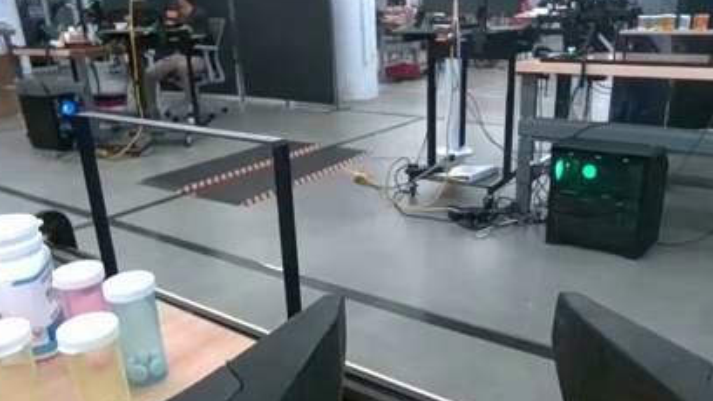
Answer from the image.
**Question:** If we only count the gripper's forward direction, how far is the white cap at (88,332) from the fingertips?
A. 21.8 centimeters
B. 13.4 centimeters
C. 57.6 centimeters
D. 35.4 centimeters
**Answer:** B. 13.4 centimeters

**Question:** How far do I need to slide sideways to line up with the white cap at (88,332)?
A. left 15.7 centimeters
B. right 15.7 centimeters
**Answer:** A. left 15.7 centimeters

